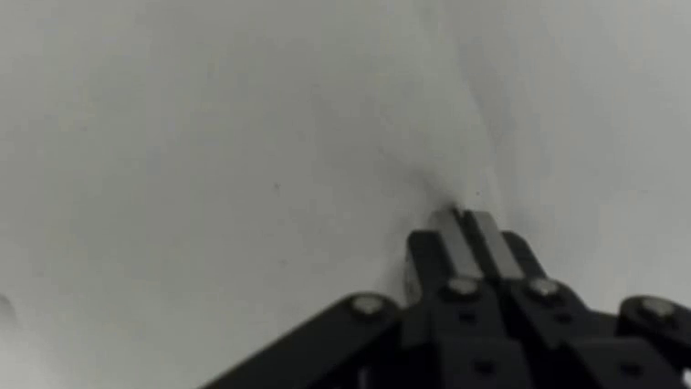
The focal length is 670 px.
Q: Quick check: how far is the towel near x=191, y=155 from the point at x=279, y=376? Reply in plain English.
A: My estimate is 13.6 centimetres.
Q: Quick check: how far is the point at x=401, y=314 from the point at x=342, y=363? Reply in plain English.
A: My estimate is 2.1 centimetres.
Q: Quick check: how far is the point at x=493, y=35 from the point at x=287, y=125? Reply in plain English.
A: My estimate is 8.4 centimetres.
Q: Quick check: how far is the point at x=84, y=169 from the point at x=257, y=195? Reply in plain English.
A: My estimate is 5.8 centimetres.
Q: Is the towel near x=191, y=155 at less than 48 centimetres from the camera?
A: yes
Q: Between the point at x=401, y=314 and the point at x=287, y=125, which is at greater depth? Reply in plain English.
A: The point at x=287, y=125, I'd say.
